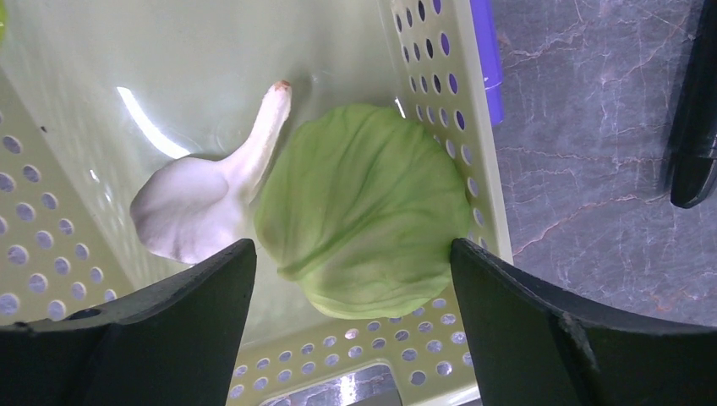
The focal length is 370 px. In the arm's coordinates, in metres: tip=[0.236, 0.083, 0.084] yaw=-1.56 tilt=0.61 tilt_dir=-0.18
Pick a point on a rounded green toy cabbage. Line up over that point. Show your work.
Rounded green toy cabbage: at (362, 217)
Spot straight below the gripper: (352, 245)
Gap right in the picture ≈ 0.003 m
Gap up in the picture ≈ 0.014 m
Picture right, in the arm's axes = (cos(yaw), sin(yaw)) = (cos(-1.56), sin(-1.56)) = (0.011, -1.000)
Picture up, in the arm's axes = (-sin(yaw), cos(yaw)) = (1.000, 0.011)
Move = gap right × picture right + gap up × picture up = 0.003 × (0.011, -1.000) + 0.014 × (1.000, 0.011) = (0.014, -0.003) m
New position = tip + move = (0.236, 0.083) + (0.014, -0.003) = (0.250, 0.080) m
Length of the move = √(0.014² + (-0.003)²) = 0.014 m
Lined up before moving (within 0.02 m)? 0.014 < 0.02, so yes
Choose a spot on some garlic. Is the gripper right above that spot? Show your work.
Garlic: at (190, 207)
Spot straight below the gripper: (352, 245)
Gap right in the picture ≈ -0.077 m
Gap up in the picture ≈ 0.005 m
Picture right, in the arm's axes = (cos(yaw), sin(yaw)) = (cos(-1.56), sin(-1.56)) = (0.011, -1.000)
Picture up, in the arm's axes = (-sin(yaw), cos(yaw)) = (1.000, 0.011)
Move = gap right × picture right + gap up × picture up = -0.077 × (0.011, -1.000) + 0.005 × (1.000, 0.011) = (0.004, 0.077) m
New position = tip + move = (0.236, 0.083) + (0.004, 0.077) = (0.240, 0.160) m
Length of the move = √(0.004² + 0.077²) = 0.077 m
Lined up (within 0.02 m)? 0.077 ≥ 0.02, so no
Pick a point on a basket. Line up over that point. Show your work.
Basket: at (195, 57)
Spot straight below the gripper: (352, 245)
Gap right in the picture ≈ -0.073 m
Gap up in the picture ≈ 0.079 m
Picture right, in the arm's axes = (cos(yaw), sin(yaw)) = (cos(-1.56), sin(-1.56)) = (0.011, -1.000)
Picture up, in the arm's axes = (-sin(yaw), cos(yaw)) = (1.000, 0.011)
Move = gap right × picture right + gap up × picture up = -0.073 × (0.011, -1.000) + 0.079 × (1.000, 0.011) = (0.078, 0.074) m
New position = tip + move = (0.236, 0.083) + (0.078, 0.074) = (0.314, 0.157) m
Length of the move = √(0.078² + 0.074²) = 0.108 m
Lined up before moving (within 0.02 m)? 0.108 ≥ 0.02, so no
